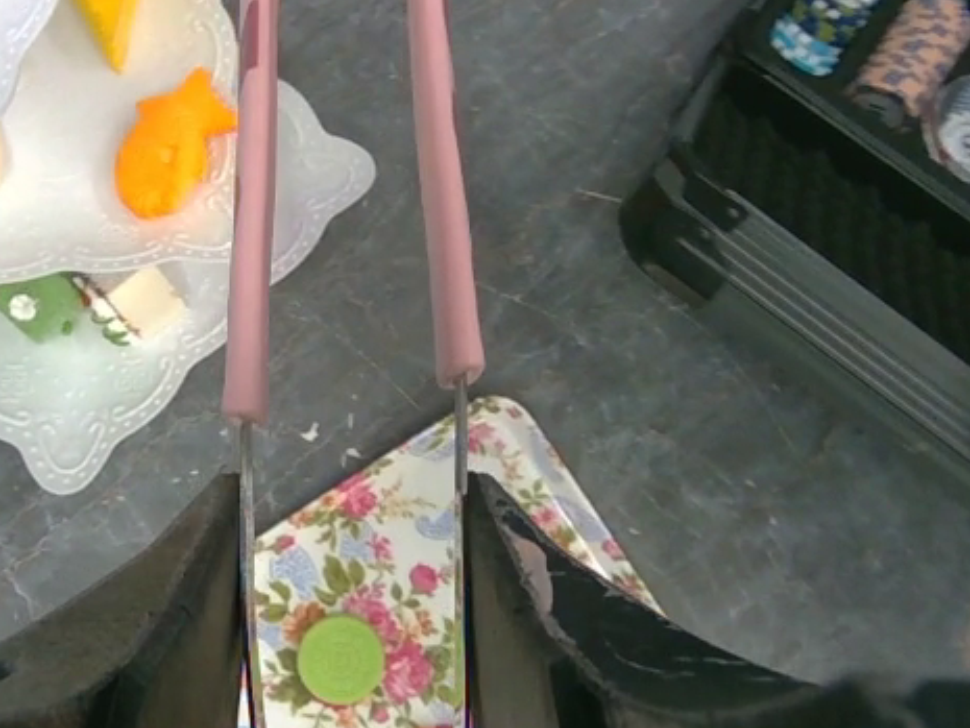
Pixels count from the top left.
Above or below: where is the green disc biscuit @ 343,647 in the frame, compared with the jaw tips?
Below.
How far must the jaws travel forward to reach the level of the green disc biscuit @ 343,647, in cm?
10.6 cm.
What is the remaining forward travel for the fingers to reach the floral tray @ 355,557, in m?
0.148 m.
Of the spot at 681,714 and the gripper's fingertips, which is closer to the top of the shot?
The gripper's fingertips.
